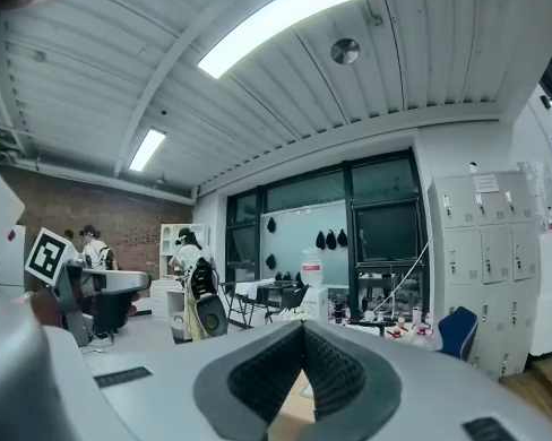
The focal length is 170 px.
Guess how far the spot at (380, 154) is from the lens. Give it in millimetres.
It's roughly 2071 millimetres from the lens.
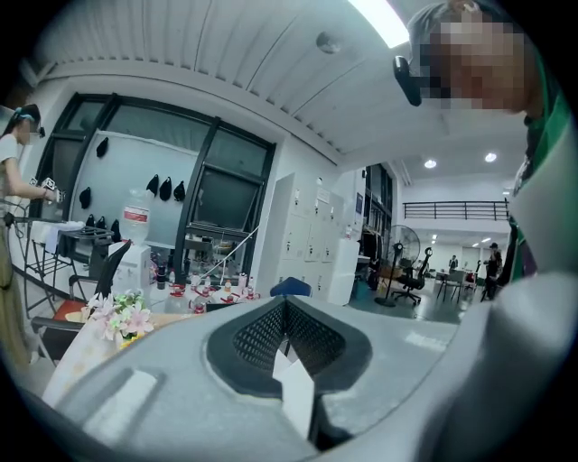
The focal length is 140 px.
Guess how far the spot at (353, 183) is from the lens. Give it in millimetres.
It's roughly 2812 millimetres from the lens.
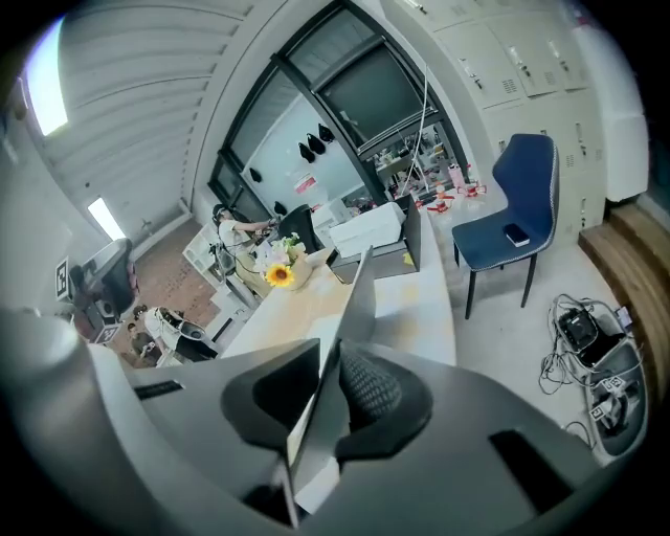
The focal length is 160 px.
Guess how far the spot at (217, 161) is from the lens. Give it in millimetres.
It's roughly 2204 millimetres from the lens.
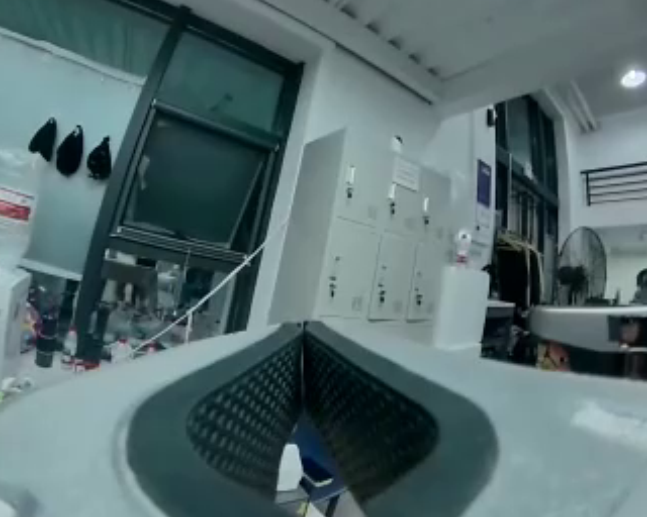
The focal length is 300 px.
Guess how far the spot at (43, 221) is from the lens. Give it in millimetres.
It's roughly 1325 millimetres from the lens.
